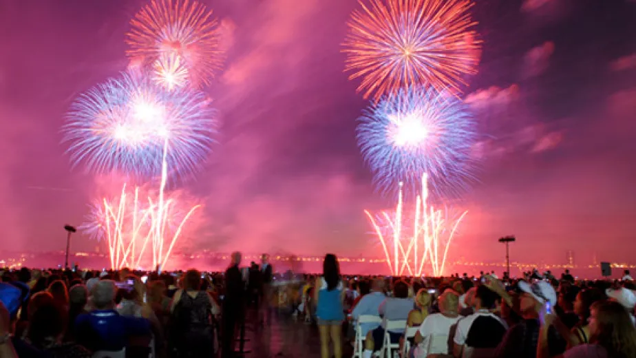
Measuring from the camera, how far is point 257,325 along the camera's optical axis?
1675 centimetres

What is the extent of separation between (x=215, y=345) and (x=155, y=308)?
108cm

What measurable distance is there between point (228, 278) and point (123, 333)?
6.04 metres

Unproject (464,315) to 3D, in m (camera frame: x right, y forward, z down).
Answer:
(1.98, 7.11, 1.85)

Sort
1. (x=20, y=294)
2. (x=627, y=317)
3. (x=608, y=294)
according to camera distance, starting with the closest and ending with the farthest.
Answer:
(x=627, y=317) < (x=20, y=294) < (x=608, y=294)

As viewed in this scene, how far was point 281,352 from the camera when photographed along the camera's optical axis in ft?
38.8

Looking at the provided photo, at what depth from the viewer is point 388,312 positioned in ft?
28.5

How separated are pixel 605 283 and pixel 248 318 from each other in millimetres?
11764

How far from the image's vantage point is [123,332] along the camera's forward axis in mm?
5582

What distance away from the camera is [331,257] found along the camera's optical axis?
8.72 m

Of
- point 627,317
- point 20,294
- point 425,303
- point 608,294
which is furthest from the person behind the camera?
point 608,294

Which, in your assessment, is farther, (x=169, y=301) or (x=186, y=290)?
(x=169, y=301)

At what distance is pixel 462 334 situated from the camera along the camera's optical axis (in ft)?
19.9

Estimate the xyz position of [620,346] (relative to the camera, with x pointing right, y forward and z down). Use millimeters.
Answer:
(2385, 4148, 1322)

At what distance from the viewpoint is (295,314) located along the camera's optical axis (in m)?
23.0

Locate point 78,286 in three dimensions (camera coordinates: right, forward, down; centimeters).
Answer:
(-302, 663, 135)

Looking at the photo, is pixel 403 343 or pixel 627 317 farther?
pixel 403 343

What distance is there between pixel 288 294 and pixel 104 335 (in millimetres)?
19482

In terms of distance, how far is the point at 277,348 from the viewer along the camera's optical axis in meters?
12.5

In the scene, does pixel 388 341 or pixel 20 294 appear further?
pixel 388 341

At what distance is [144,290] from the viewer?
7609 millimetres

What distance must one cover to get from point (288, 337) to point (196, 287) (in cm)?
832

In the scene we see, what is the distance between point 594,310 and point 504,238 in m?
28.5
